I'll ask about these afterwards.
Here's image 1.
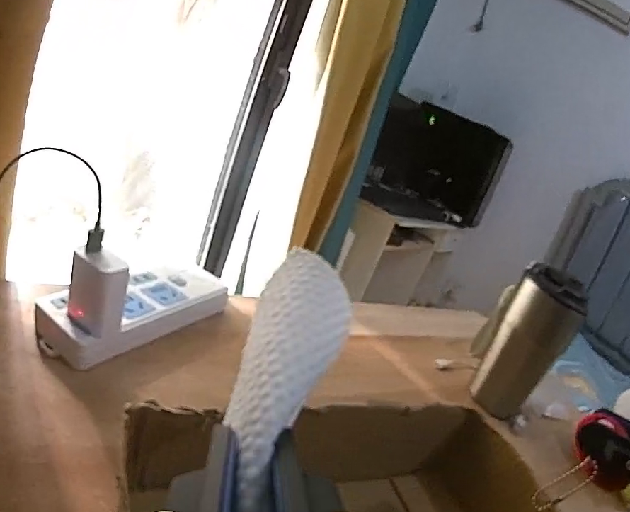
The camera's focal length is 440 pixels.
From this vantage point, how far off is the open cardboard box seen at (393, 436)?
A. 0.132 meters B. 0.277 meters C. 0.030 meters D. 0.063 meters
B. 0.277 meters
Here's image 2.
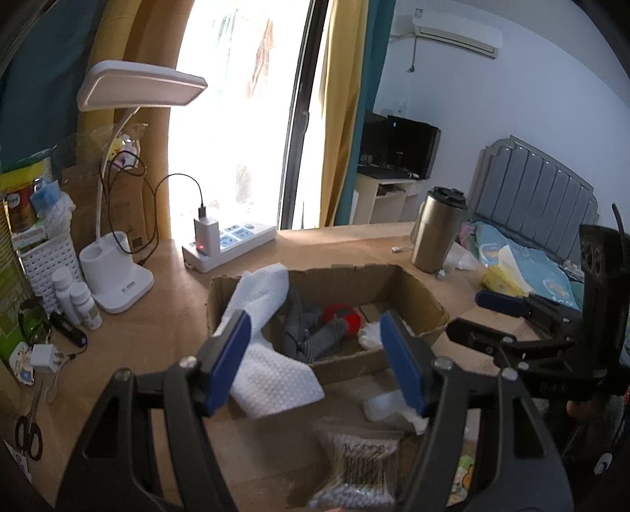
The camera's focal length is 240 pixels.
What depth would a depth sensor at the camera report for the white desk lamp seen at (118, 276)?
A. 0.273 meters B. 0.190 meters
A. 0.273 meters
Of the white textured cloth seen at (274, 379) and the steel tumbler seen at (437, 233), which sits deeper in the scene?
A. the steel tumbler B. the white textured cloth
A. the steel tumbler
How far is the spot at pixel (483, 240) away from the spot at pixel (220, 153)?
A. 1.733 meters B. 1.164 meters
A. 1.733 meters
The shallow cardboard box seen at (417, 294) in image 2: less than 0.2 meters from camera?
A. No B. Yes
A. No
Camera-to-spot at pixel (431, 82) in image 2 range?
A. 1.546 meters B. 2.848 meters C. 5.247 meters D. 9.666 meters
A. 1.546 meters
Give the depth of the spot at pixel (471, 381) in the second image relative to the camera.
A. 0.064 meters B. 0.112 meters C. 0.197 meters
A. 0.064 meters
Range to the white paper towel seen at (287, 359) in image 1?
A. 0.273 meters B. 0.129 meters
B. 0.129 meters
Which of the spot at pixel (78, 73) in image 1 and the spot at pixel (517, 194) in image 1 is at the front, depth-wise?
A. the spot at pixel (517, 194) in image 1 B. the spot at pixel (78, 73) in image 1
B. the spot at pixel (78, 73) in image 1
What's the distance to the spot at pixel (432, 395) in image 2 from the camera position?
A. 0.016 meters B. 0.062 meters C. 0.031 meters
B. 0.062 meters
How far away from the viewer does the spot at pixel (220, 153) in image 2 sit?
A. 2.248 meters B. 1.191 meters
B. 1.191 meters
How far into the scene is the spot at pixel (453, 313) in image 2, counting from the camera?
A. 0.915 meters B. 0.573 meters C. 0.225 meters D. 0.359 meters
D. 0.359 meters
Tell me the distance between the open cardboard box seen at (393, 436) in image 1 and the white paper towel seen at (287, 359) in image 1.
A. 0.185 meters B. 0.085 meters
A. 0.185 meters
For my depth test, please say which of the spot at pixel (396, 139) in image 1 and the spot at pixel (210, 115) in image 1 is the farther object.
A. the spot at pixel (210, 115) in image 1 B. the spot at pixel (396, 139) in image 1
B. the spot at pixel (396, 139) in image 1
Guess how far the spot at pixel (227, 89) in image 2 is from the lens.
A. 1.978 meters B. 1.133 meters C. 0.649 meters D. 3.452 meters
B. 1.133 meters
